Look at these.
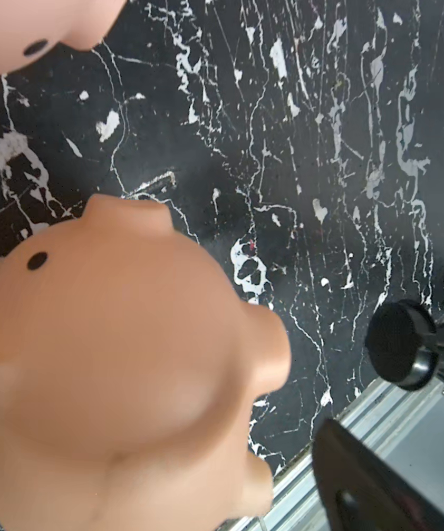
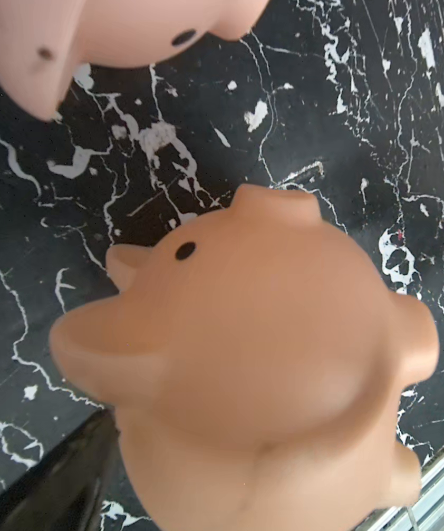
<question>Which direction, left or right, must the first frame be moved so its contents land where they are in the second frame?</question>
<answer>right</answer>
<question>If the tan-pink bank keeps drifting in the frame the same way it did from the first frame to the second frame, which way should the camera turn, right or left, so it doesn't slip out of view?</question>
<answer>right</answer>
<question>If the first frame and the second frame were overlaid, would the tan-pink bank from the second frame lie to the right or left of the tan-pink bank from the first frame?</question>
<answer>right</answer>
